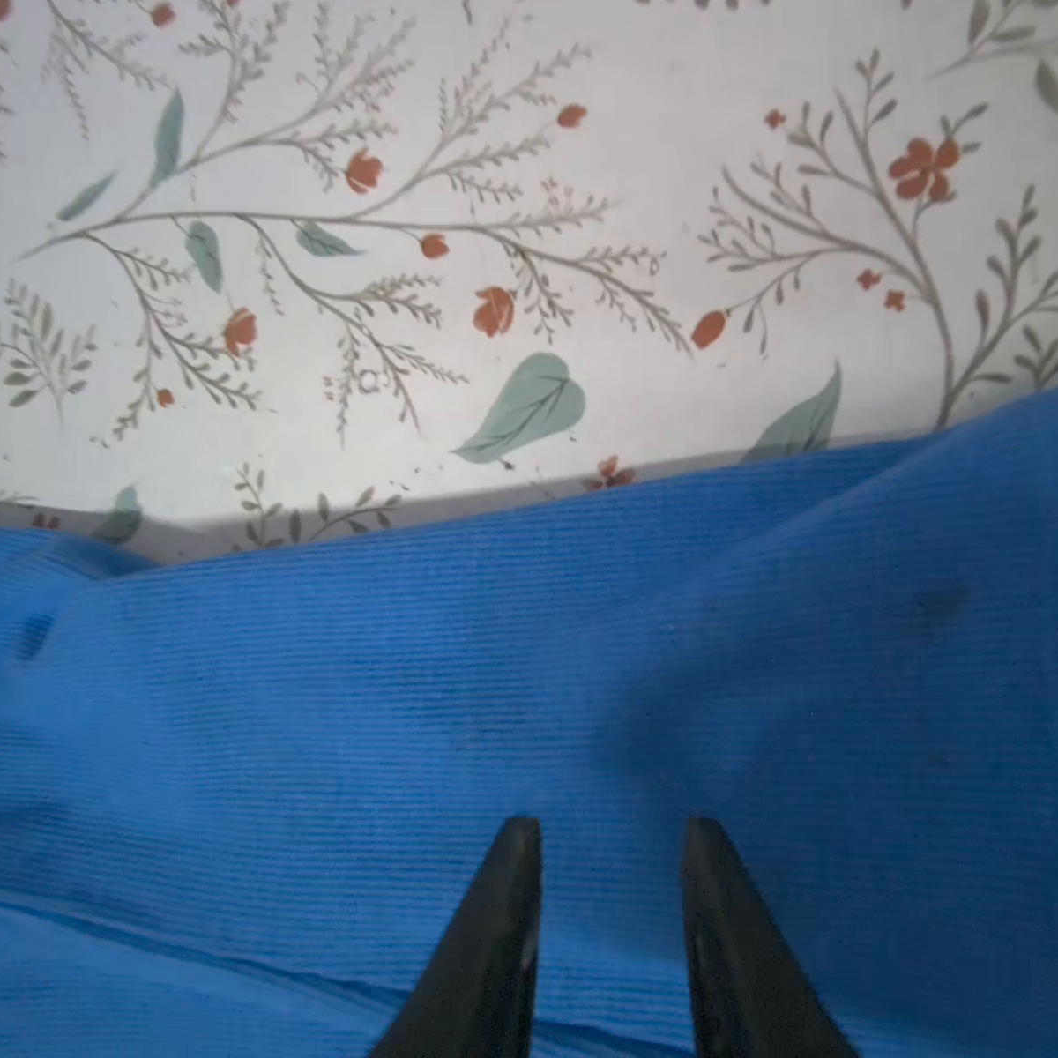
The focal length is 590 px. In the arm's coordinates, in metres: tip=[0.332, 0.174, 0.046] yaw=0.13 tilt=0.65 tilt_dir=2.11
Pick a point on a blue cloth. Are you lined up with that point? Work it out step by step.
Blue cloth: pixel (145, 799)
Going straight down, the gripper lands at: (636, 809)
Gap right in the image ≈ -0.124 m
Gap up in the image ≈ -0.007 m
Image right, in the arm's axes = (cos(yaw), sin(yaw)) = (cos(0.13), sin(0.13)) = (0.992, 0.130)
Image up, in the arm's axes = (-sin(yaw), cos(yaw)) = (-0.130, 0.992)
Move = gap right · image right + gap up · image up = -0.124 · (0.992, 0.130) + (-0.007) · (-0.130, 0.992) = (-0.122, -0.023) m
New position = tip + move = (0.332, 0.174) + (-0.122, -0.023) = (0.210, 0.151) m
Distance to move = √((-0.122)² + (-0.023)²) = 0.124 m
Lined up (within 0.02 m)? 0.124 ≥ 0.02, so no
